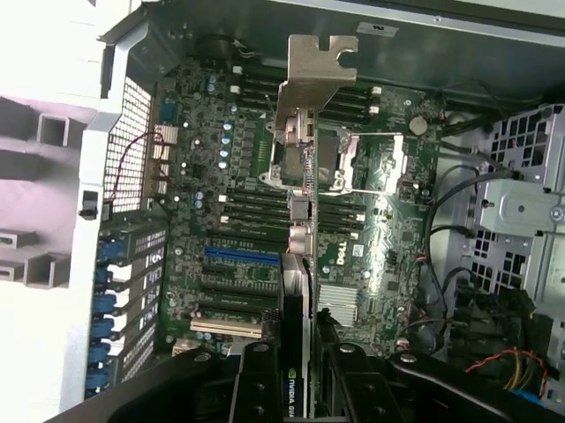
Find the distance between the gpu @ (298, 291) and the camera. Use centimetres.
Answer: The gpu @ (298, 291) sits about 13.6 cm away.
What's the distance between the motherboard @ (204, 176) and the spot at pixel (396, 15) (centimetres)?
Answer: About 23.8 cm.
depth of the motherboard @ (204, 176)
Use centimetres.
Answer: I'd estimate 37.9 cm.
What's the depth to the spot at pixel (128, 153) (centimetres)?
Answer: The depth is 29.4 cm.
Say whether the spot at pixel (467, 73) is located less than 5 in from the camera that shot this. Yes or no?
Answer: no
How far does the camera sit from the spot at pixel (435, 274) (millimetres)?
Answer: Its depth is about 405 mm.
